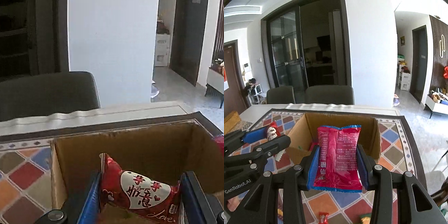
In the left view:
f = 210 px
I want to know how far the open cardboard box seen at (144,143) is from the camera. Roughly is fine. Say it as you would aloud.
Answer: Thirty-three centimetres.
What depth does the camera see the white heart label seen at (141,196) at? Roughly is fine. Say it as you would aloud.
Answer: Eleven centimetres.
